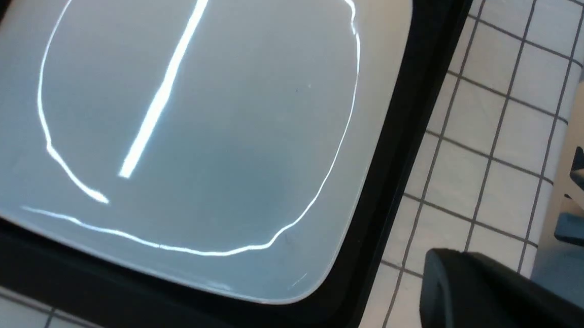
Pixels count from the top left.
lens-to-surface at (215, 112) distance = 291 millimeters
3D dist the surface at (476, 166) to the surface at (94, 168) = 252 millimeters
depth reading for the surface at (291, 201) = 286 millimeters
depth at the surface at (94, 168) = 275 millimeters
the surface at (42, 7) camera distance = 280 millimeters
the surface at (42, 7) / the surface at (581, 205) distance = 475 millimeters
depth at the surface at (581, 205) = 439 millimeters
